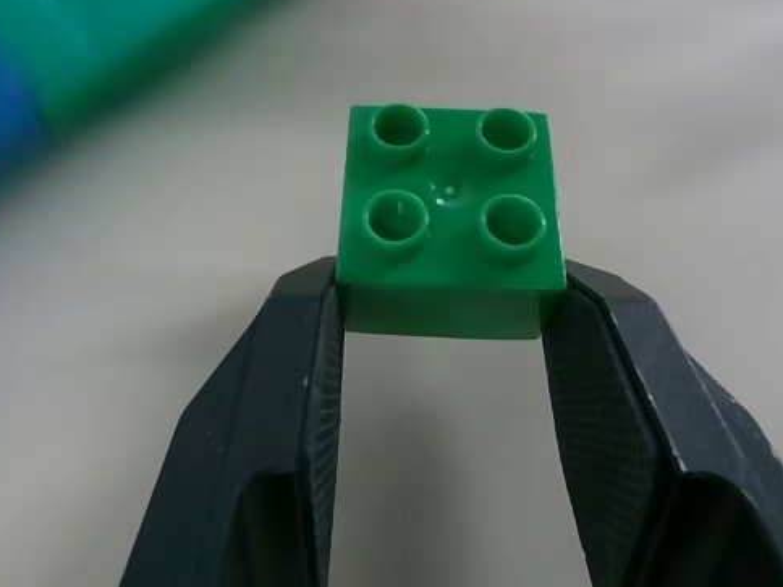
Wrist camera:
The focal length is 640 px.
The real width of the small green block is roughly three centimetres.
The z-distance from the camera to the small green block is nine centimetres.
